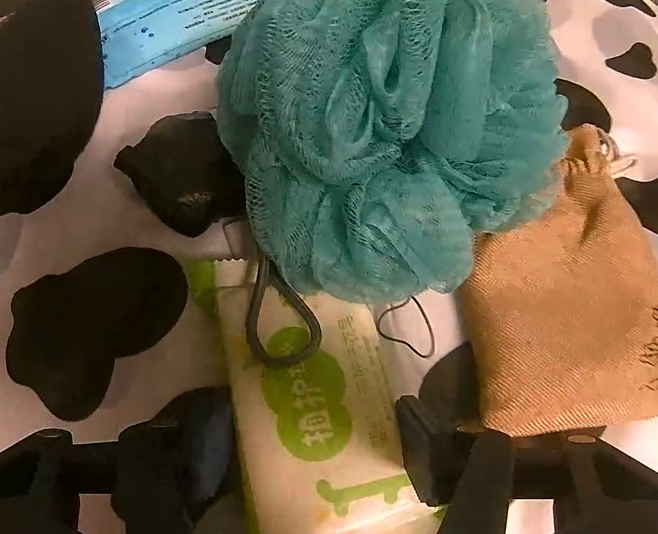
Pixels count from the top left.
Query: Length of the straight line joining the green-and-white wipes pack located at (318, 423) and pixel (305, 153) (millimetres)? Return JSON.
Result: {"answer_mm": 69}
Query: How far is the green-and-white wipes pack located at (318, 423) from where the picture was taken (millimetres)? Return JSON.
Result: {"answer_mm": 130}
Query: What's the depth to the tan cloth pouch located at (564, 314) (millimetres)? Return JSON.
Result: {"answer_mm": 172}
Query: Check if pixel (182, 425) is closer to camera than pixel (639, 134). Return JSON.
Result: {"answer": true}
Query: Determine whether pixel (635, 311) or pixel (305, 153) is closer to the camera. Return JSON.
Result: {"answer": "pixel (305, 153)"}
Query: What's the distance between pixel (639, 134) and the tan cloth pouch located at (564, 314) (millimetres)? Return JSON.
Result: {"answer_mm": 158}
